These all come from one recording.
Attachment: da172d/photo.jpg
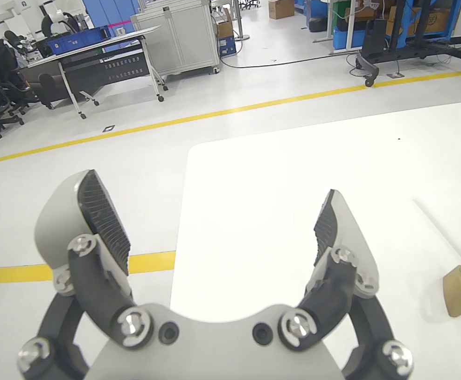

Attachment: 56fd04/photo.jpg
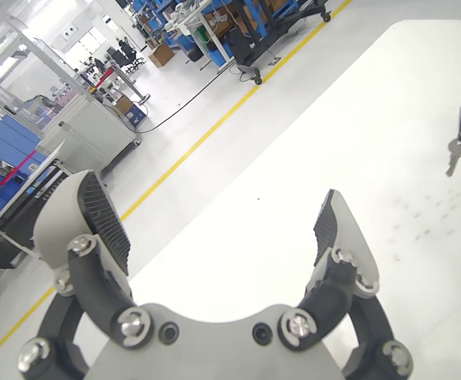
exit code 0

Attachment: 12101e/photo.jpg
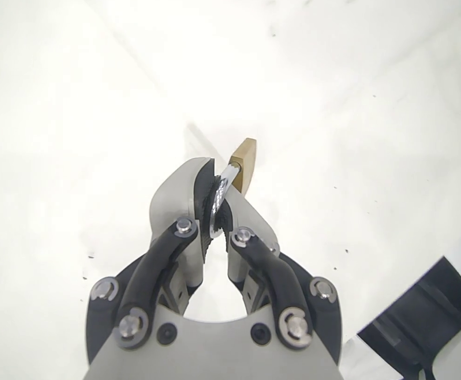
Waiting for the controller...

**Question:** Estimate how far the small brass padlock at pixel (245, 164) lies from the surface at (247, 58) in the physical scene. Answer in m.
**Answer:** 0.1 m

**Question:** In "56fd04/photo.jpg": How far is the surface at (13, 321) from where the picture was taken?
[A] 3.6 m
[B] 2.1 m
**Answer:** B

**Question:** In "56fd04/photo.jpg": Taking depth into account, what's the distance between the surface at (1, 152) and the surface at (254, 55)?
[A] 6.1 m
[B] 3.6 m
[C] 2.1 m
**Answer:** A

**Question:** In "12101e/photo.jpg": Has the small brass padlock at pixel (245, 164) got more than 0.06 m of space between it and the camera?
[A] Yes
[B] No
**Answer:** A

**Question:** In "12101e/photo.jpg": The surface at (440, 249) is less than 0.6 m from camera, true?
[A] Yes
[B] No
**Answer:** A

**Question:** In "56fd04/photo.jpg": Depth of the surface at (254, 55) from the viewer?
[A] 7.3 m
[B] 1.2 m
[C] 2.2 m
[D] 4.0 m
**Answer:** C

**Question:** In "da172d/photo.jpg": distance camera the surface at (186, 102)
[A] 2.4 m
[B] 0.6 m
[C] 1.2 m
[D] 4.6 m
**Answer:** A

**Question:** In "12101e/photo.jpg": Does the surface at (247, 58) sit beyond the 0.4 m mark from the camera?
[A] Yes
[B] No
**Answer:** B

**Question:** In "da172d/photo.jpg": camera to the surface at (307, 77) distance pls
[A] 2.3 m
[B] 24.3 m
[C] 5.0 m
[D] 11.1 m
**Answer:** A

